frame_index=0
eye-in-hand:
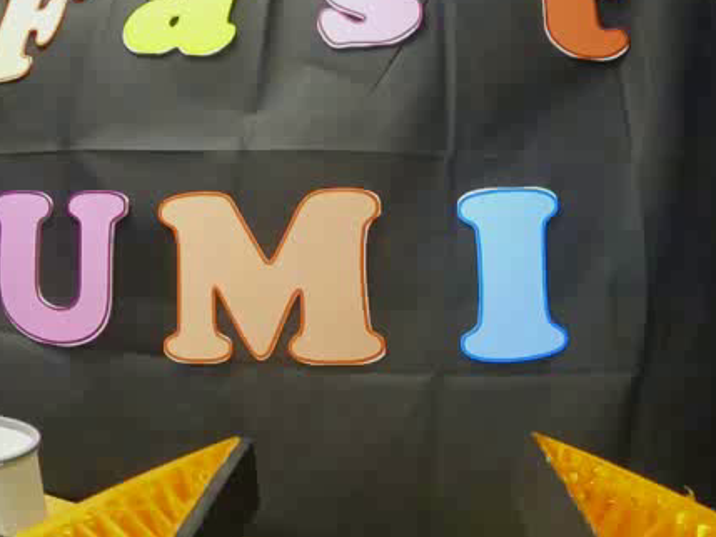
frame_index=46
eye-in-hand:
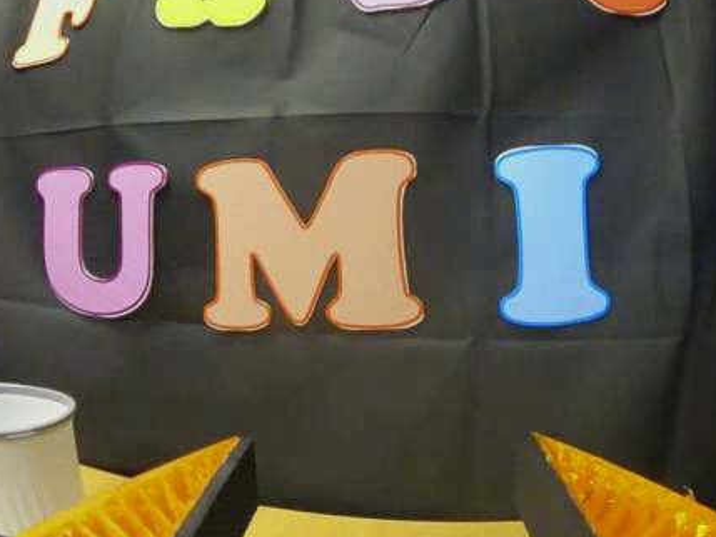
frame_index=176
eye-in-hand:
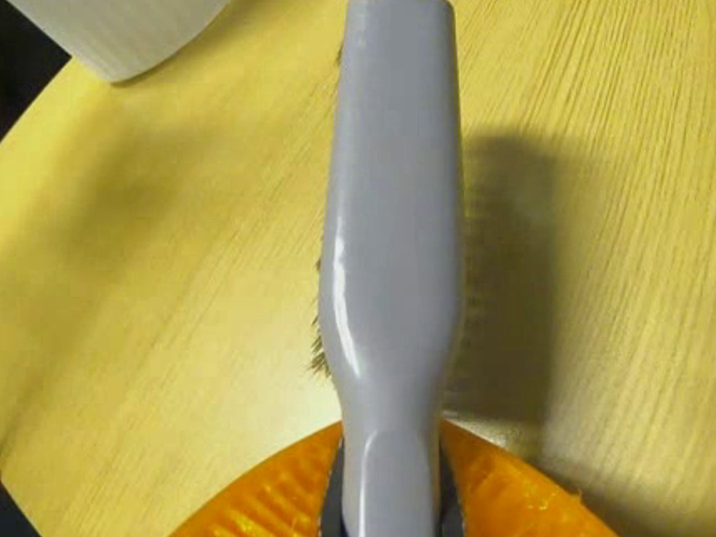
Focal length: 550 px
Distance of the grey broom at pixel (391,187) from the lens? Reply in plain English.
The camera's distance to the grey broom at pixel (391,187) comes out to 10.8 centimeters.

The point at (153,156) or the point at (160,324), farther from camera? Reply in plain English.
Between the point at (153,156) and the point at (160,324), the more distant from the lens is the point at (153,156).

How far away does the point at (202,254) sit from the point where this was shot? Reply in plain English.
The camera is separated from the point at (202,254) by 22.7 centimeters.

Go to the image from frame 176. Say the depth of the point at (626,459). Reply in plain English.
The scene depth at the point at (626,459) is 12.4 centimeters.

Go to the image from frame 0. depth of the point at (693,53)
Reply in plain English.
The point at (693,53) appears at a camera distance of 80.4 centimeters.

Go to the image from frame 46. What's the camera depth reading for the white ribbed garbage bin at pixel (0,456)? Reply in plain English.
The distance from the camera to the white ribbed garbage bin at pixel (0,456) is 38.5 centimeters.

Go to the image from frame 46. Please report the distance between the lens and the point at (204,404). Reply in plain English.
The distance from the camera to the point at (204,404) is 83.5 centimeters.

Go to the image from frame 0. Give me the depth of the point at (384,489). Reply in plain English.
The camera is separated from the point at (384,489) by 75.7 centimeters.

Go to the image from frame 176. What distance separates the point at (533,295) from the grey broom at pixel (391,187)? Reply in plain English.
The distance of the point at (533,295) from the grey broom at pixel (391,187) is about 7.2 centimeters.

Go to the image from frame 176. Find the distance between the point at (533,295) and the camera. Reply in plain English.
The camera is separated from the point at (533,295) by 15.6 centimeters.

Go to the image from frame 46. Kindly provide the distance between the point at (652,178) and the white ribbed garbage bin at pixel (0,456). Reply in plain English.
Taking depth into account, the point at (652,178) and the white ribbed garbage bin at pixel (0,456) are 89.0 centimeters apart.

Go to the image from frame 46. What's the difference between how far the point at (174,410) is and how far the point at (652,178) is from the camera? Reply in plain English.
The point at (174,410) sits deeper in the scene than the point at (652,178), by 12.5 centimeters.

